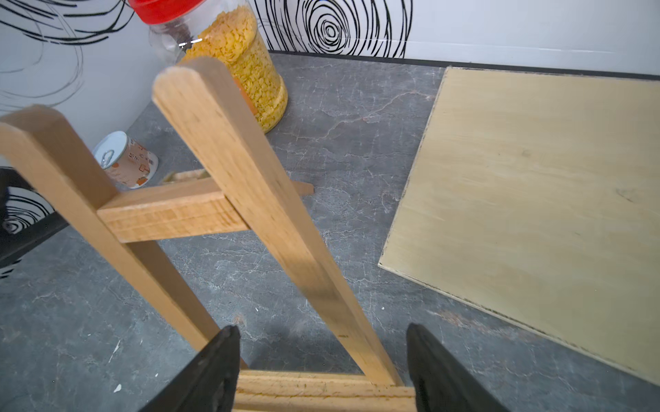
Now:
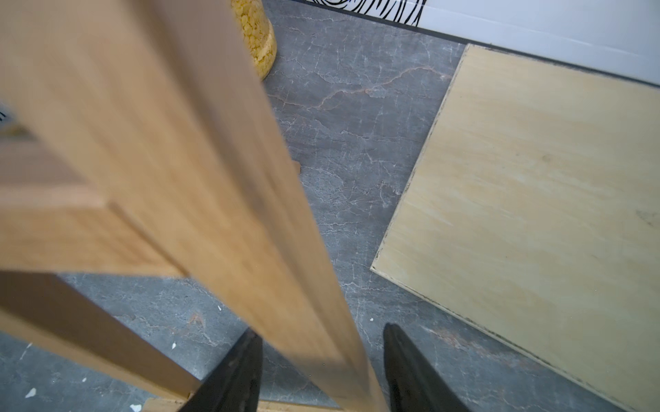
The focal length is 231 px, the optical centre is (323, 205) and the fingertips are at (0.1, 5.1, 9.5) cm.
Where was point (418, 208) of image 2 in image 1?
[415, 210]
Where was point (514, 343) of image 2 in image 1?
[510, 317]
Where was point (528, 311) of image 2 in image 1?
[521, 288]
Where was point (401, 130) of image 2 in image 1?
[395, 147]
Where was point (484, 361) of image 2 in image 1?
[486, 336]
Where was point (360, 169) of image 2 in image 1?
[363, 183]
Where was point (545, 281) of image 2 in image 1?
[534, 261]
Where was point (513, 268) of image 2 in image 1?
[503, 252]
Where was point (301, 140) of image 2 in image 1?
[313, 166]
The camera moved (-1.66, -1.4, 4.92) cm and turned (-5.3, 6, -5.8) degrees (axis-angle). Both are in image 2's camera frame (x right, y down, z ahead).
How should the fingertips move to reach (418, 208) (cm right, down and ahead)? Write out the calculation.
Match in image 1: (415, 210)
Lens distortion: small
Corrected for the turn = (415, 210) rotated by (5.3, -6, 5.8) degrees = (388, 197)
Parallax in x = 388 - 418 = -30 px
Pixels from centre = 388 - 323 = 65 px
Depth = (focal length * move right - pixels from centre * move ahead) / parallax = (231 * (-1.66) - 65 * 4.92) / (-30) = (-383.46 - 319.8) / (-30) = -703.26 / (-30) = 23.4 cm
Right of the camera = (x - centre x) * depth / focal length = (418 - 323) * 23.4 / 231 = 9.6 cm
Down from the camera = (y - centre y) * depth / focal length = (208 - 205) * 23.4 / 231 = 0.3 cm
Offset = (right, down, depth) - fingertips = (9.6, 0.3, 23.4) - (0.1, 5.1, 9.5) = (9.5, -4.8, 13.9) cm
Between the fingers? no
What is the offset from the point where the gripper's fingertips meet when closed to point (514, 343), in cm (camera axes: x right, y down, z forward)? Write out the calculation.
Match in image 1: (510, 317)
Lens distortion: small
Corrected for the turn = (510, 317) rotated by (5.3, -6, 5.8) degrees = (457, 300)
Parallax in x = 457 - 514 = -57 px
Pixels from centre = 457 - 323 = 134 px
Depth = (focal length * move right - pixels from centre * move ahead) / parallax = (231 * (-1.66) - 134 * 4.92) / (-57) = (-383.46 - 659.28) / (-57) = -1042.74 / (-57) = 18.3 cm
Right of the camera ~ 15.2 cm
Down from the camera ~ 10.3 cm
Offset = (right, down, depth) - fingertips = (15.2, 10.3, 18.3) - (0.1, 5.1, 9.5) = (15.1, 5.2, 8.8) cm
Between the fingers? no
